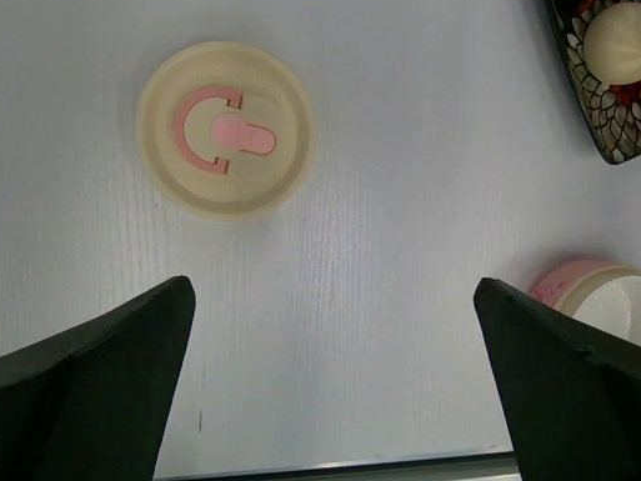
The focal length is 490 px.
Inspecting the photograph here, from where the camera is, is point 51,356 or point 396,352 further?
point 396,352

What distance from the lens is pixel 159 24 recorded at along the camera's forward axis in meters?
0.313

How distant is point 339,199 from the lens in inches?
13.86

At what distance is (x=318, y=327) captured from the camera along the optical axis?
0.365m

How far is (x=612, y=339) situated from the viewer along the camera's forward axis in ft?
0.299

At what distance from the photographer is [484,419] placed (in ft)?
1.323

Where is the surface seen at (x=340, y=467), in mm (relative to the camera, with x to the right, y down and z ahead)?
(16, 179, 387)

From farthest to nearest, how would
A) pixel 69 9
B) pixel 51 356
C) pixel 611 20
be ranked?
pixel 611 20 → pixel 69 9 → pixel 51 356

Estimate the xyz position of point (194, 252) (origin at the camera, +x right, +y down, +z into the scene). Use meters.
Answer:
(-0.086, 0.008, 0.340)

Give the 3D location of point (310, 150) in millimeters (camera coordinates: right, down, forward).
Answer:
(-7, -62, 332)

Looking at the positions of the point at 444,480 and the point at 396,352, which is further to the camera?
the point at 444,480

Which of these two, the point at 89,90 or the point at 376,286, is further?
the point at 376,286

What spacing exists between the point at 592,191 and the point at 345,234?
0.694 ft

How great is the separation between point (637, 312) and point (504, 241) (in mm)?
134

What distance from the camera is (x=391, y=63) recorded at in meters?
0.343

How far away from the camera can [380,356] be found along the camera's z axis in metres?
0.377

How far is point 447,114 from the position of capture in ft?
1.169

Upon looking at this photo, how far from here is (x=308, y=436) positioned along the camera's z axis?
1.238ft

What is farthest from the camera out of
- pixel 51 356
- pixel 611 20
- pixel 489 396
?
pixel 489 396

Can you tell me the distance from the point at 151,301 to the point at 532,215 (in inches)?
13.33

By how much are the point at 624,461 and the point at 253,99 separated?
288 mm

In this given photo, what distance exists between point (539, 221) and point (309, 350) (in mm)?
209

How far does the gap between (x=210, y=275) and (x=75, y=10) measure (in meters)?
0.188
